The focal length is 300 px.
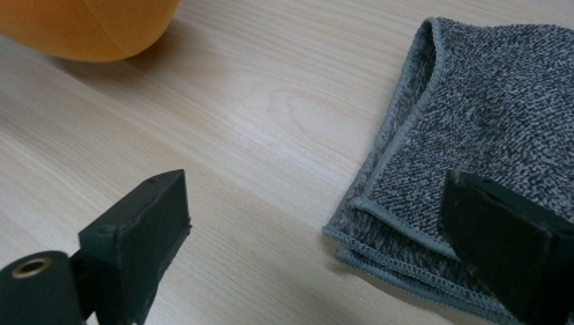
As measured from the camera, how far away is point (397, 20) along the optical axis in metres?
0.24

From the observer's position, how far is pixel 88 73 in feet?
0.70

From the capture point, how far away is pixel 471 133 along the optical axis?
0.16 meters

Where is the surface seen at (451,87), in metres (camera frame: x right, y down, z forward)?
(0.090, -0.041, 0.159)

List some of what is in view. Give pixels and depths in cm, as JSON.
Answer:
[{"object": "orange toy", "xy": [87, 26], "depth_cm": 15.4}, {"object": "grey towel", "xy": [488, 122], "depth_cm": 14.9}]

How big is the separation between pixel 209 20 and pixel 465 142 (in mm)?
208

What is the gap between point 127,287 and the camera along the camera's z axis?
62mm

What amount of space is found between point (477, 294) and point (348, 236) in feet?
0.19

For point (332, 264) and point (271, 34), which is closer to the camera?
point (332, 264)

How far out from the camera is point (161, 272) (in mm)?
76

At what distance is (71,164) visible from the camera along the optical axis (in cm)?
17.8

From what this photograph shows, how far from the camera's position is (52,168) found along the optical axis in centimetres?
17.7

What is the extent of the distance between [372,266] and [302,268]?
1.36 inches

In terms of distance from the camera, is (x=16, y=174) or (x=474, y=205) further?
(x=16, y=174)

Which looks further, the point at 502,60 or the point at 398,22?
the point at 398,22

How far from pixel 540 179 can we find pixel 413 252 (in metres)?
0.06

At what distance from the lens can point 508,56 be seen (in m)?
0.16

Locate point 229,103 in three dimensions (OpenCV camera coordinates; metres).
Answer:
(-0.039, -0.040, 0.199)
